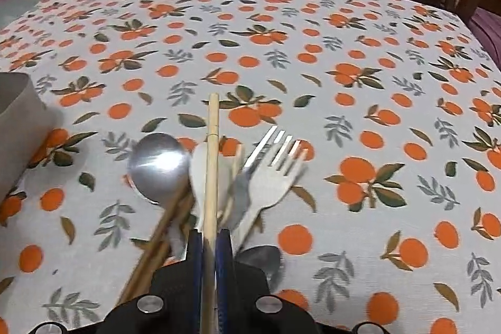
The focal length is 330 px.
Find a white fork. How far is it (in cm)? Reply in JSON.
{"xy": [277, 174], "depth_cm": 21.7}
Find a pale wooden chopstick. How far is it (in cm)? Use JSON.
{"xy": [212, 153], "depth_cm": 15.7}
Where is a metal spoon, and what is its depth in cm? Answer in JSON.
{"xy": [158, 166], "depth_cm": 21.0}
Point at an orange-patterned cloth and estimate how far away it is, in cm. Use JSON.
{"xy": [396, 100], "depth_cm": 26.7}
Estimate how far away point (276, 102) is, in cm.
27.3
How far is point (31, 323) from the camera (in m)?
0.157
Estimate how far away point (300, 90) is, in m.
0.283
